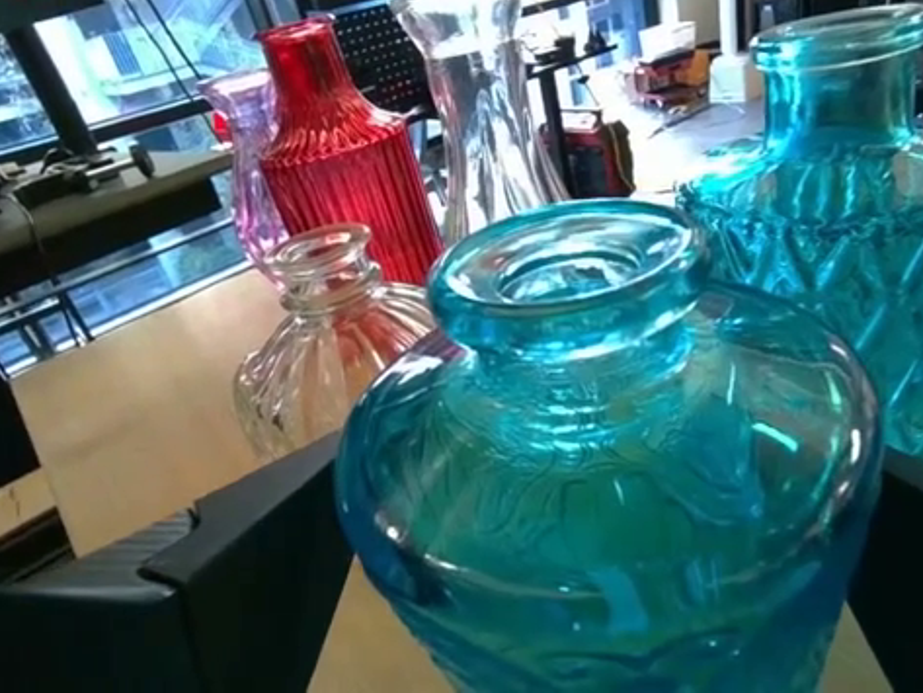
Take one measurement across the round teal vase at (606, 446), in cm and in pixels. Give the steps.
Physical span ≈ 6.8 cm
Edges: (342, 446), (881, 446)
Apparent span = 881 − 342 = 539 px
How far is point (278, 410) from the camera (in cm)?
15.3
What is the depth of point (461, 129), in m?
0.17
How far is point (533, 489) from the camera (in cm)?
7.1
